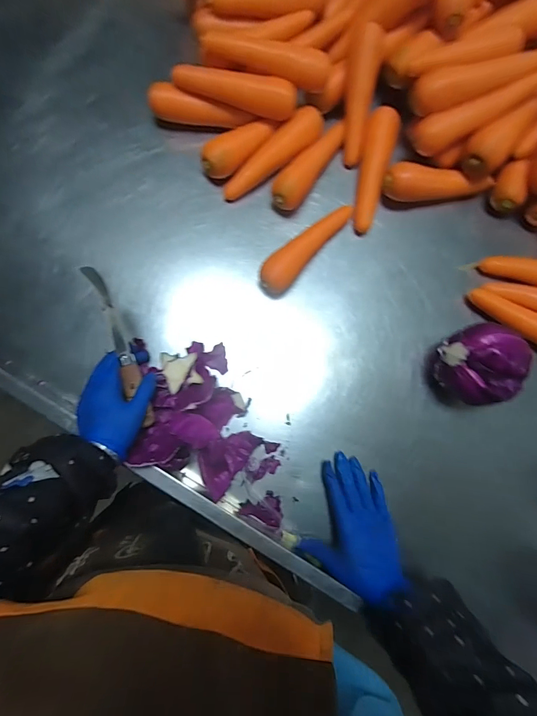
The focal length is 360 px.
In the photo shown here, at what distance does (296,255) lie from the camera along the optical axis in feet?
1.730

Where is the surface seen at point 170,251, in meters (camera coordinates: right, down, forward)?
(-0.149, -0.161, 0.543)

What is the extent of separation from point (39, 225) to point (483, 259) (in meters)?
0.686

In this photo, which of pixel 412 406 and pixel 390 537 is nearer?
pixel 390 537

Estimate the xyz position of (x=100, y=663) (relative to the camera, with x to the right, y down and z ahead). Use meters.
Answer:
(-0.087, 0.158, 0.186)

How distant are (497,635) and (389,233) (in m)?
0.626

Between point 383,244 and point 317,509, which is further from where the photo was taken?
point 383,244

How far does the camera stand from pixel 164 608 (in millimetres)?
217

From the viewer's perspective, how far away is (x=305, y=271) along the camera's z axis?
0.553 meters

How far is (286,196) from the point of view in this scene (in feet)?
1.733

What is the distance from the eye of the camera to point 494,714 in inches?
12.89

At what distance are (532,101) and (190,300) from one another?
58.1 centimetres

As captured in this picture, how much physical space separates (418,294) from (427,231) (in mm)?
110

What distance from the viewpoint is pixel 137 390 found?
0.450m

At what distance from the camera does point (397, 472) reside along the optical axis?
51.3cm

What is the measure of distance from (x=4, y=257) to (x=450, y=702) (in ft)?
2.533

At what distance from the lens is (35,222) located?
0.537 metres

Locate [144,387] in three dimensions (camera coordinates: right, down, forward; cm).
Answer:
(-15.7, 3.7, 45.2)

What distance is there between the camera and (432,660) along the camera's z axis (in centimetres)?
36.5

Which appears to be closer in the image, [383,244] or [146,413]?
[146,413]

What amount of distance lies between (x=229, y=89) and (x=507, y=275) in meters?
0.513
